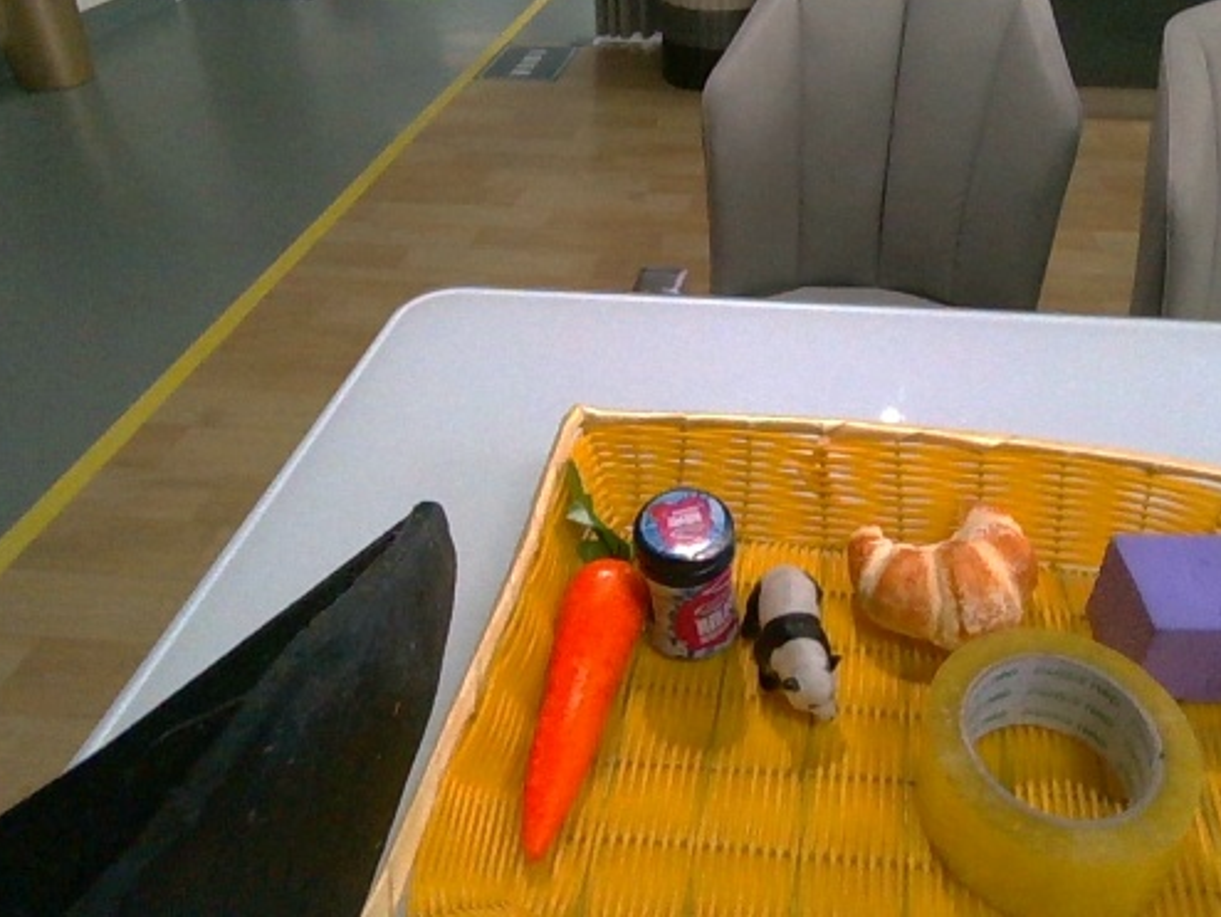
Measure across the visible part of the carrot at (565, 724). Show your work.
Physical size ~ 13.6 cm
Edge pixels: (524, 849), (620, 560)
Size in pixels = sqrt((620 - 524)**2 + (849 - 560)**2) = 305 px
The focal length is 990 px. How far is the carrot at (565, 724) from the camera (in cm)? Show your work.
Depth = focal length * physical size / size in pixels = 990 * 13.6 / 305 = 44.1 cm
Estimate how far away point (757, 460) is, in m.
0.556
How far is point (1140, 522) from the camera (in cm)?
54.8
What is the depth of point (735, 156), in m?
1.033
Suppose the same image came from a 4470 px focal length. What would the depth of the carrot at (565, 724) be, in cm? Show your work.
Depth = focal length * physical size / size in pixels = 4470 * 13.6 / 305 = 199.3 cm
